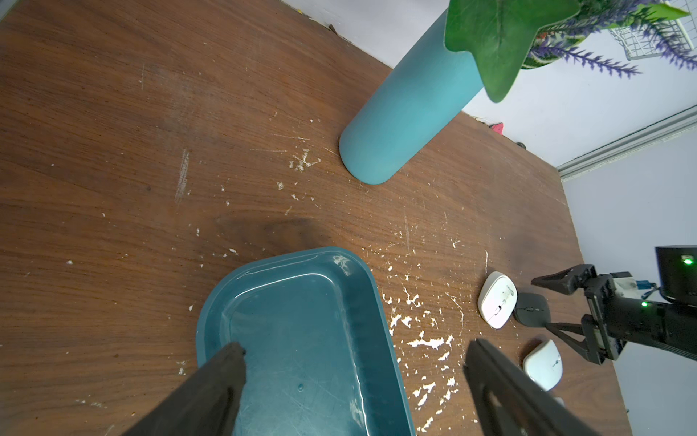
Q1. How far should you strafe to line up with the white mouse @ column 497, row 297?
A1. right by 24.6 cm

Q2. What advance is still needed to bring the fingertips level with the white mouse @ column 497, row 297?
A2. 24.5 cm

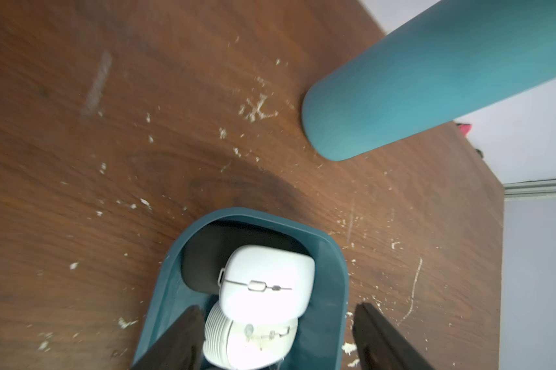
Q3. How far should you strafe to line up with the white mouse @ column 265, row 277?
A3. left by 0.7 cm

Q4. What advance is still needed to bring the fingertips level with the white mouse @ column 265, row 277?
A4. 6.1 cm

